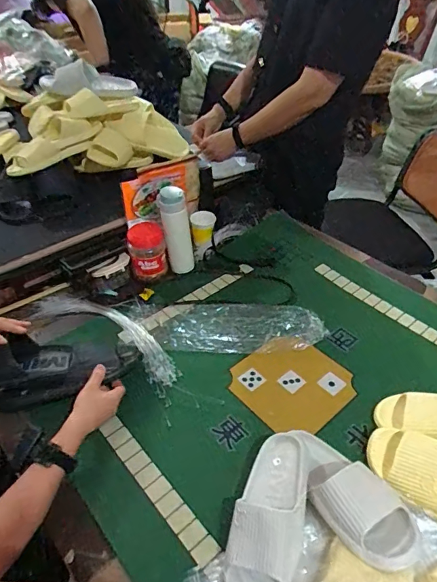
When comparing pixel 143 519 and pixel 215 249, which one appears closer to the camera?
pixel 143 519

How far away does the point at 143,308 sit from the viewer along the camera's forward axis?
98.6 cm

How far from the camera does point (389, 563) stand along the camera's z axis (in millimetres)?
540

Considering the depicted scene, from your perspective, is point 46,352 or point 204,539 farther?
point 46,352

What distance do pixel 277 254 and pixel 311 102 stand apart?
387mm

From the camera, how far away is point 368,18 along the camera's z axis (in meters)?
1.050

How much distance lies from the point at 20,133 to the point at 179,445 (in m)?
1.126

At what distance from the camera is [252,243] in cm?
115.9

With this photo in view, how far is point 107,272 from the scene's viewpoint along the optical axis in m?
1.014

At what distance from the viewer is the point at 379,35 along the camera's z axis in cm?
106.2

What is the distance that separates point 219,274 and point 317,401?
42.3 centimetres

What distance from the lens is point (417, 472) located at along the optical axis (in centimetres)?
65.4

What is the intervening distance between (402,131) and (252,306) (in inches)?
64.65

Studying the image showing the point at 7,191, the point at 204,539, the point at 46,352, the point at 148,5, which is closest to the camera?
the point at 204,539

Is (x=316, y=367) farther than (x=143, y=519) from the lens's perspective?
Yes

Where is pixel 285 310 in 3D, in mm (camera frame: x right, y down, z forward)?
(152, 44, 973)

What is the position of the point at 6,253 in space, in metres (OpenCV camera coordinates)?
(-0.564, -0.100, 1.140)

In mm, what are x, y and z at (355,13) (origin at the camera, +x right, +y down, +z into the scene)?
(334, -676, 1043)

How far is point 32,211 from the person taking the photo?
1.109m

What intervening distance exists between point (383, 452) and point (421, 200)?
1.485 meters

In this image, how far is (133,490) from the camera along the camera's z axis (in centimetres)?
69.7

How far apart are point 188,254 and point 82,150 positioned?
398mm

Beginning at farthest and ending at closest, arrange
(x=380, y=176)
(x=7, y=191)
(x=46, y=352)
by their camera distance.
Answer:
(x=380, y=176)
(x=7, y=191)
(x=46, y=352)
